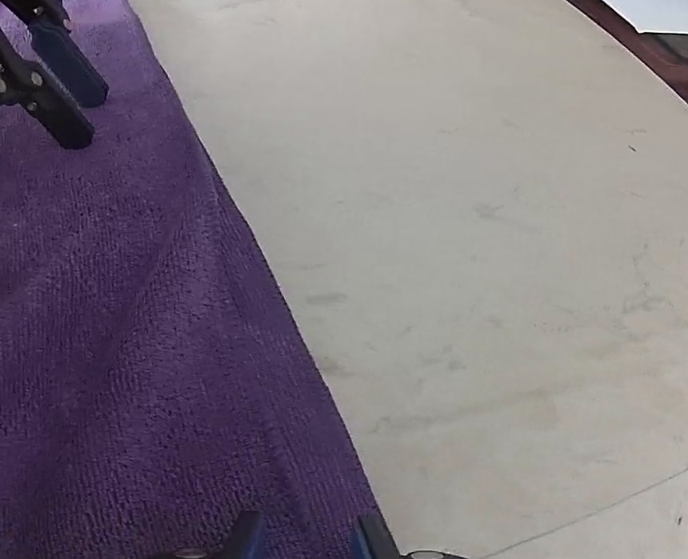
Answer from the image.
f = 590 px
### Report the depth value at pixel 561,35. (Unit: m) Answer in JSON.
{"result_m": 0.435}

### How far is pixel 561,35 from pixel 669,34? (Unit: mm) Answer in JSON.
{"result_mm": 252}

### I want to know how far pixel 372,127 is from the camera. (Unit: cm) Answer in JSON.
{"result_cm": 31.0}

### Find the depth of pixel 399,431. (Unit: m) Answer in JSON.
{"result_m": 0.198}

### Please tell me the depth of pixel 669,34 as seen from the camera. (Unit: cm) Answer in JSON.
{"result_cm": 56.8}

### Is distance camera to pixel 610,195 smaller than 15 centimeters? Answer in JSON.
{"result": false}

